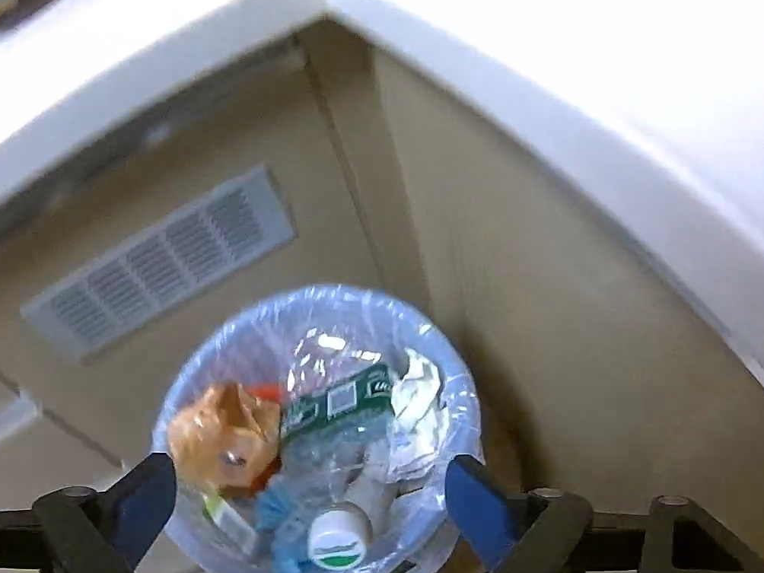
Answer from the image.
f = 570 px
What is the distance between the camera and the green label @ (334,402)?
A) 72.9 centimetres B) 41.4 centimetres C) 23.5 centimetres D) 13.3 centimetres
B) 41.4 centimetres
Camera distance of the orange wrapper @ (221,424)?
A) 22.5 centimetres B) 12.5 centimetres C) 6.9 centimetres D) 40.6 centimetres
D) 40.6 centimetres
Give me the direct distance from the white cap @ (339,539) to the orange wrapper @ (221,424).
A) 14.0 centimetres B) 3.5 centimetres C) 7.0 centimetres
A) 14.0 centimetres
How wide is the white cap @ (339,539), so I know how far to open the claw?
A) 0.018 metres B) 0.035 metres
B) 0.035 metres
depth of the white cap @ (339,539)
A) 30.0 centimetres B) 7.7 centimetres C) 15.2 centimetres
A) 30.0 centimetres
